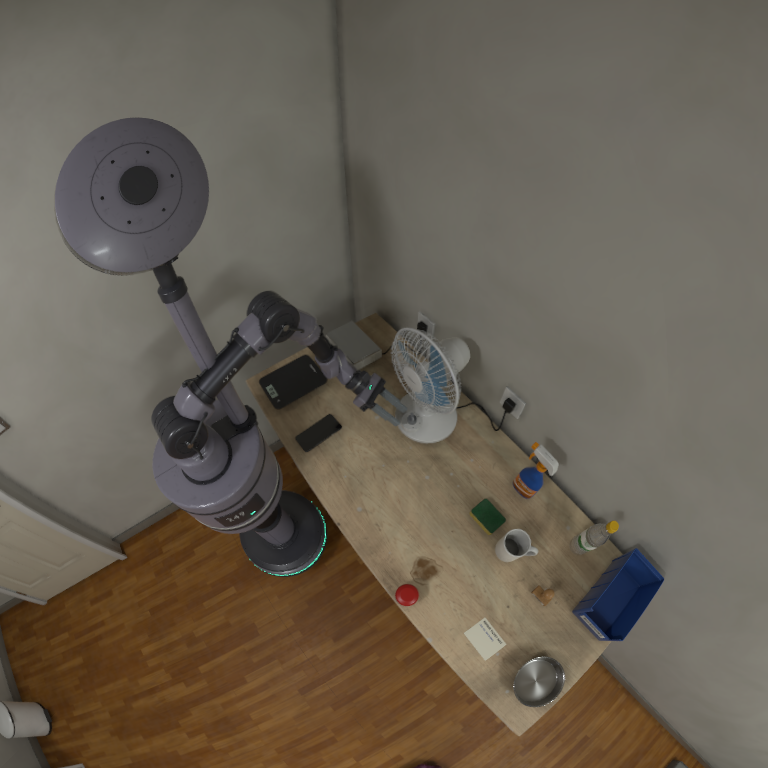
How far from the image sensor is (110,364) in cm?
106.9

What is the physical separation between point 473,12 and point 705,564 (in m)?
1.446

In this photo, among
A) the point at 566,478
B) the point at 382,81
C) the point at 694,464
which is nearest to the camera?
the point at 694,464

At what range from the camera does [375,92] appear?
2.699 feet

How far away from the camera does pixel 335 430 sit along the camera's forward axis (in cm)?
117.5

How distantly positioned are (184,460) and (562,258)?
985 mm

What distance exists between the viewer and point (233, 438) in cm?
92.1

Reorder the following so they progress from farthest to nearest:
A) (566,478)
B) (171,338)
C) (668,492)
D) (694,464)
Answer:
(171,338), (566,478), (668,492), (694,464)

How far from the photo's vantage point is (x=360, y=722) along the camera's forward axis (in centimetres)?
118.2

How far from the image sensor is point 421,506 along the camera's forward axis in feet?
3.362

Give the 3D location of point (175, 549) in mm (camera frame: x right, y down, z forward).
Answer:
(-1201, 953, 1691)

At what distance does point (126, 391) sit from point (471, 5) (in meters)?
1.640

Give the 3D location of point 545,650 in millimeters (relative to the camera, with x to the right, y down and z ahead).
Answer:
(446, 736, 738)

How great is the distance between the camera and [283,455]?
82.10 inches

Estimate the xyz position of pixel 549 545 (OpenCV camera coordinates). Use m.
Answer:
(0.495, 0.483, 0.930)

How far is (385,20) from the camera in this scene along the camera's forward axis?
0.613 meters

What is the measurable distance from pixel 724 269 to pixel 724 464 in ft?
1.358

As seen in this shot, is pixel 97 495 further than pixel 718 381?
Yes

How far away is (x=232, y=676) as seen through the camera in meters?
1.289

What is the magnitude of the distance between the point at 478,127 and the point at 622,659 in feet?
7.109

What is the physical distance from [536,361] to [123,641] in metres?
2.465

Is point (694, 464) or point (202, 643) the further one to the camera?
point (202, 643)

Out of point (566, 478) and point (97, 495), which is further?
point (97, 495)
